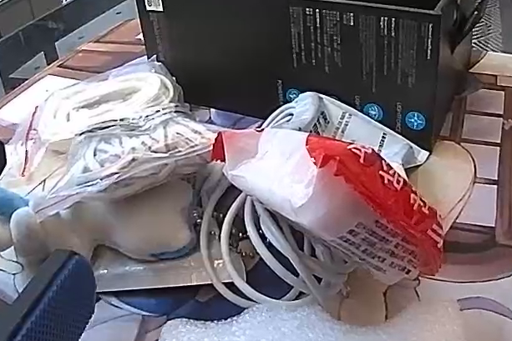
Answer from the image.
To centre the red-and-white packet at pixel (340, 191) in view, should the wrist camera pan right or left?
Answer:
right
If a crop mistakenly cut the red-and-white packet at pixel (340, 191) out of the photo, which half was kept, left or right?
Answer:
left
